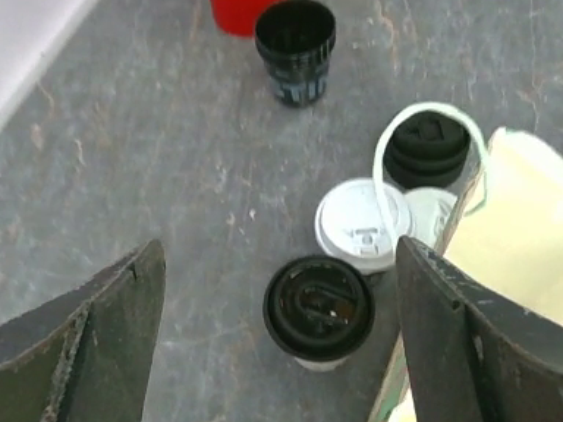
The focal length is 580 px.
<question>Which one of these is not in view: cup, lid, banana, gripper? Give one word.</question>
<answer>Banana</answer>
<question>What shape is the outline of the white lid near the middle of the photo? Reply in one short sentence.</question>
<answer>The white lid is round.</answer>
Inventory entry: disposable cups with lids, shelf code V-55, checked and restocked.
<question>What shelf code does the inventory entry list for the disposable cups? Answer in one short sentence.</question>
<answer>The shelf code is V-55.</answer>
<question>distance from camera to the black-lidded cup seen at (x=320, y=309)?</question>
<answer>0.457 meters.</answer>
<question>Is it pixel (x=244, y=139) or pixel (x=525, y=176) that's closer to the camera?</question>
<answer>Pixel (x=525, y=176).</answer>
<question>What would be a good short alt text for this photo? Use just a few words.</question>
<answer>Gripper above cups on a grey surface</answer>
